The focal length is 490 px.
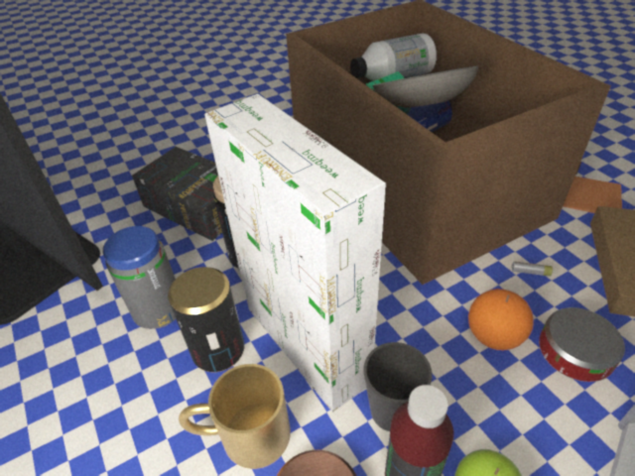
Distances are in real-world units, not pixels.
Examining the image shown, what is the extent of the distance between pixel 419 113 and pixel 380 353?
0.45 m

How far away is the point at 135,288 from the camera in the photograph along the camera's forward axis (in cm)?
57.6

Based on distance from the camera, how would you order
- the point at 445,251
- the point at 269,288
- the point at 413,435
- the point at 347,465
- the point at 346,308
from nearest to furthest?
the point at 413,435 < the point at 346,308 < the point at 347,465 < the point at 269,288 < the point at 445,251

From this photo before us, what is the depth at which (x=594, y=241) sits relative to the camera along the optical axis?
2.346 feet

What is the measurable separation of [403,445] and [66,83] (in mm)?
1144

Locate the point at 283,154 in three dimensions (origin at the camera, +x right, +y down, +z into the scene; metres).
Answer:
(-0.028, -0.068, 0.398)

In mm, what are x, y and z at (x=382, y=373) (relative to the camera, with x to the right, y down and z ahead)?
(71, 147, 533)

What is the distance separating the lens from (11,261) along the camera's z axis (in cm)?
72.7

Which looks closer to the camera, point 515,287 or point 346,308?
point 346,308

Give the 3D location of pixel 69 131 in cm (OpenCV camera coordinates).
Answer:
(-50.8, -21.9, 100.7)

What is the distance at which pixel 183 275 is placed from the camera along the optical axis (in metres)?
0.54

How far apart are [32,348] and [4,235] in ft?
0.65

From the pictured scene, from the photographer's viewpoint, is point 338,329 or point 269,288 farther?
point 269,288

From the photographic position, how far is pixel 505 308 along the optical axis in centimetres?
55.8

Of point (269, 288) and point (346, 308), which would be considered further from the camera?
point (269, 288)

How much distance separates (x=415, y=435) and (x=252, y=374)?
0.610ft

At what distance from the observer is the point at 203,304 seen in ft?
1.67

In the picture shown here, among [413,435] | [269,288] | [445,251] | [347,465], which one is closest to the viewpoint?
[413,435]

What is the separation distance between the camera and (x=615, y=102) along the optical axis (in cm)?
99.7

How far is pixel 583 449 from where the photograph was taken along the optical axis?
0.51m

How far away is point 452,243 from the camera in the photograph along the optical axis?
647 millimetres

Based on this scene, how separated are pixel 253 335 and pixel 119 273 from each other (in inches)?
7.06

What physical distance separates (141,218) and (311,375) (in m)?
0.42
